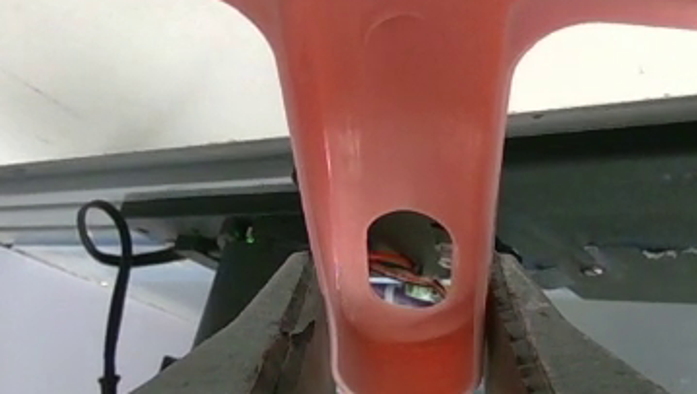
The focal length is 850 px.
Check which of the spot at (210, 101) and the spot at (24, 309) is farther from the camera.
=> spot at (24, 309)
What's the depth to the spot at (666, 336)? Answer in centimeters.
=> 39.6
How much farther away does the spot at (276, 222) sit than the spot at (177, 94)? Answer in centimeters.
=> 8.4
If I'm looking through this camera, how far away is the spot at (305, 317)? Answer in centimeters.
=> 10.9
